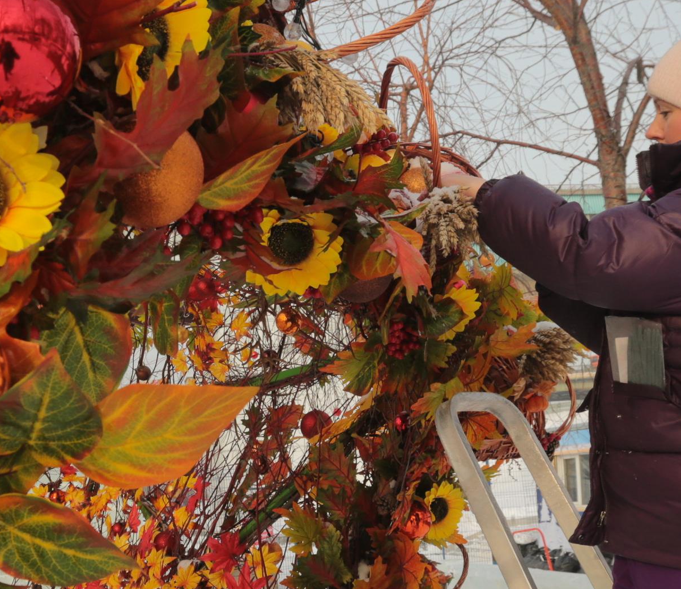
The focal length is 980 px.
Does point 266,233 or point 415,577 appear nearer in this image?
point 266,233

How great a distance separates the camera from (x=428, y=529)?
1813mm

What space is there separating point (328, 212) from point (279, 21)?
0.25m

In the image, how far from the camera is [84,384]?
77 centimetres

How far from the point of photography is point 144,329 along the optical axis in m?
1.59

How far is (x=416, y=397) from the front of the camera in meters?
1.80

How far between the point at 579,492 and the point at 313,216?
526 inches

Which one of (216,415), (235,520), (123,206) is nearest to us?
(216,415)

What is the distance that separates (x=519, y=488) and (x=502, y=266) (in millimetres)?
13204

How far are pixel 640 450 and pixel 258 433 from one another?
107cm

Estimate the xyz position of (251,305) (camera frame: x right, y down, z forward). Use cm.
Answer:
(-18, 3, 212)

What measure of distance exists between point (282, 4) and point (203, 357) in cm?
118

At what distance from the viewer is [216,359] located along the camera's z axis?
2243mm

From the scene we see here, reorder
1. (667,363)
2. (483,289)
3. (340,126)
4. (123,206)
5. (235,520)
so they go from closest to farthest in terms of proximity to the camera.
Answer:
(123,206)
(340,126)
(667,363)
(483,289)
(235,520)

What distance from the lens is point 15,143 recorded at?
0.73 metres

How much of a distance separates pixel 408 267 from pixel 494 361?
2.26ft

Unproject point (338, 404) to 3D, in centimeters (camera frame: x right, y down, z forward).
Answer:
(0, 30, 267)

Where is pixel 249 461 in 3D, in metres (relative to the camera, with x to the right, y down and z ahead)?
(-0.21, 0.40, 2.32)

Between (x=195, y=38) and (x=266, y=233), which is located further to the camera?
(x=266, y=233)

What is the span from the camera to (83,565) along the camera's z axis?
25.0 inches

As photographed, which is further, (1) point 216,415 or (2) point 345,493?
(2) point 345,493

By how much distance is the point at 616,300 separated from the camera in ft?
4.77

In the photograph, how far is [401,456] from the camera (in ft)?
6.05
